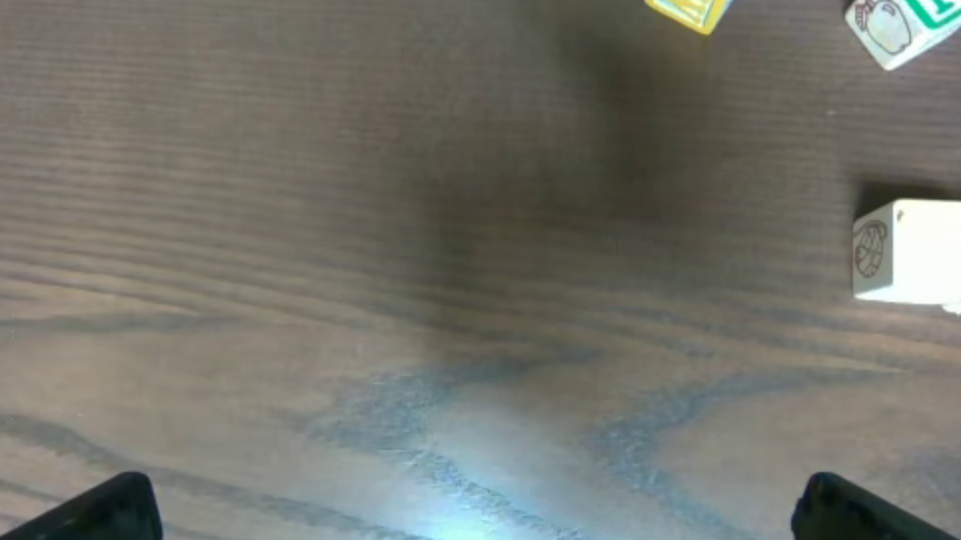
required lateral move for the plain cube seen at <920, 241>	right
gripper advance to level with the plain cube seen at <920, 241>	12.2 centimetres
